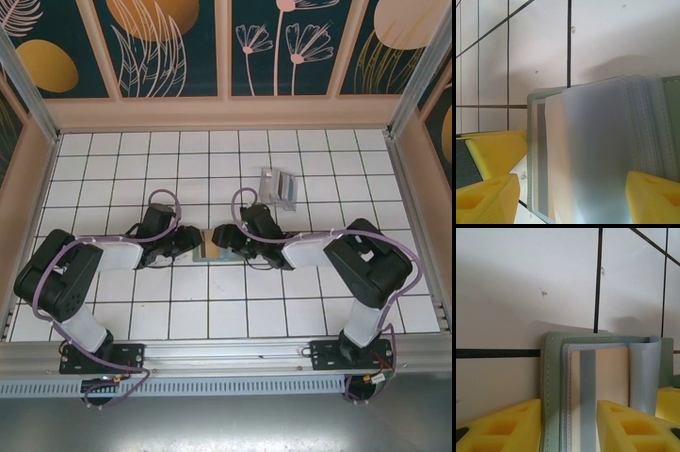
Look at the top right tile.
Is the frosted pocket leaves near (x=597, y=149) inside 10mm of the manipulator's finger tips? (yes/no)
No.
